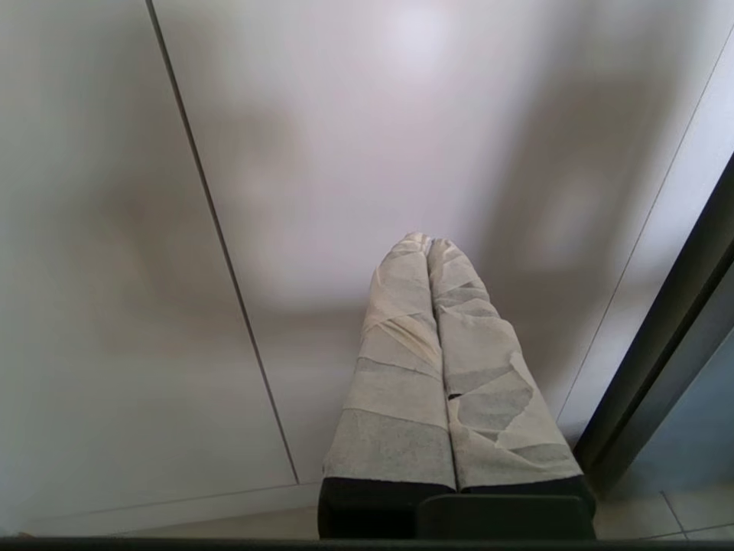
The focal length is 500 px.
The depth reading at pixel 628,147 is 19.0 in.
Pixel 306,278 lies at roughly 21.1 in from the camera.
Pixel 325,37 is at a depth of 14.5 in.
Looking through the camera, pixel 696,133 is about 19.0 in away.
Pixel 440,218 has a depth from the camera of 19.9 in.
